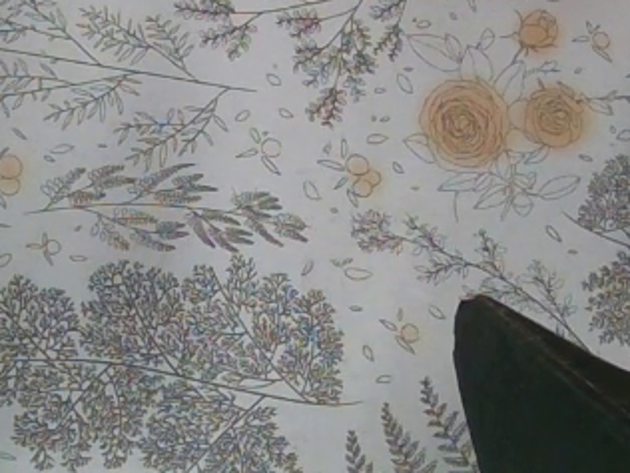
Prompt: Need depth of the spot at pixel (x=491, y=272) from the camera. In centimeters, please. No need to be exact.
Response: Approximately 37 cm.

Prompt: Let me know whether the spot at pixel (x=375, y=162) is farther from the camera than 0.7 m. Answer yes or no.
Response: No.

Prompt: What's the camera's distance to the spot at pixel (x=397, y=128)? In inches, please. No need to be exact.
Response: Approximately 14 in.

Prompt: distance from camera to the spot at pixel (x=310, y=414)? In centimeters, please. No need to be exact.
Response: Approximately 34 cm.

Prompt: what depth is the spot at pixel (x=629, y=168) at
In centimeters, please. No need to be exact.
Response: Approximately 39 cm.

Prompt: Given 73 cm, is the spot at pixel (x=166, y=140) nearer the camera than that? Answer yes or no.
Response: Yes.

